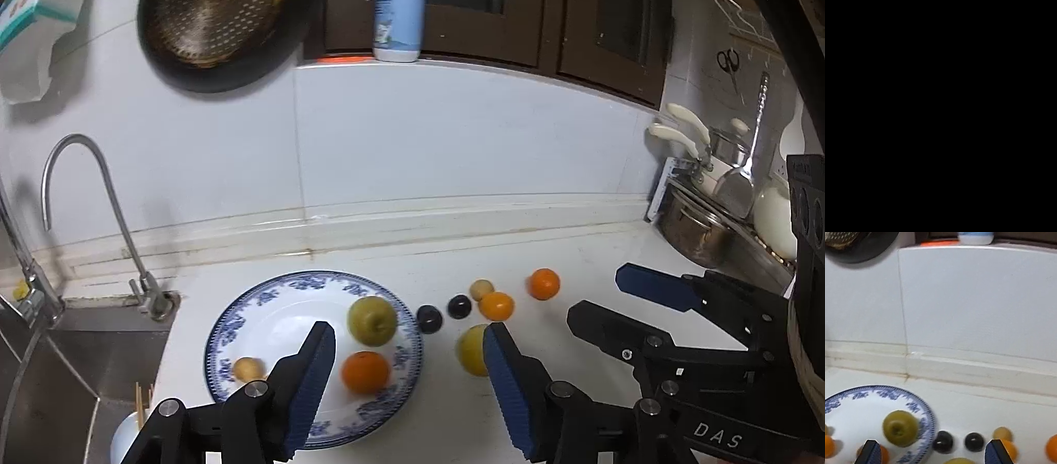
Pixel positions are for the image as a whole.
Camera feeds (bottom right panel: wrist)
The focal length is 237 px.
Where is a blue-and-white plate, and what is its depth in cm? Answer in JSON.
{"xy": [853, 393], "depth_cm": 41.5}
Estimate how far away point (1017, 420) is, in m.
0.355
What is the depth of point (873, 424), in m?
0.359
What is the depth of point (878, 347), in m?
0.483
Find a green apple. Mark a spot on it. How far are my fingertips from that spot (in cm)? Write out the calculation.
Where the fingertips would meet: pixel (935, 446), depth ≈ 12.9 cm
Green apple: pixel (900, 428), depth ≈ 30.3 cm
Ahead = object depth − fingertip depth = 30.3 − 12.9 = 17.4 cm
Right of the fingertips ≈ -4.4 cm
Down from the fingertips ≈ 2.5 cm
Straight-line distance = √(ahead² + right² + down²) = √(17.4² + (-4.4)² + 2.5²) = 18.1 cm
